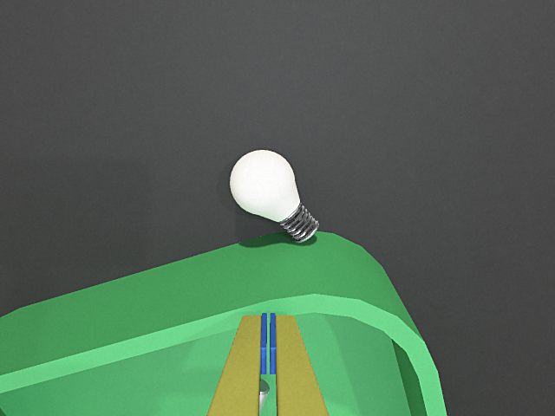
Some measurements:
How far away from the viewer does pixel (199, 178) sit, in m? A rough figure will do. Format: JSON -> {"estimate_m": 0.15}
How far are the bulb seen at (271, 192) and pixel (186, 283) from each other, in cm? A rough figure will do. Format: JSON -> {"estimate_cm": 5}
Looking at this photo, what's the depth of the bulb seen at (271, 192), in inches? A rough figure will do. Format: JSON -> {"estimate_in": 5}
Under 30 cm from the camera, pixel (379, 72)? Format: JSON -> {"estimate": true}
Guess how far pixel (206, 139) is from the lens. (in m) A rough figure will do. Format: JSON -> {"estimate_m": 0.14}
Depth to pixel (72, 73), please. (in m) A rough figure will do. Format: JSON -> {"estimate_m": 0.13}
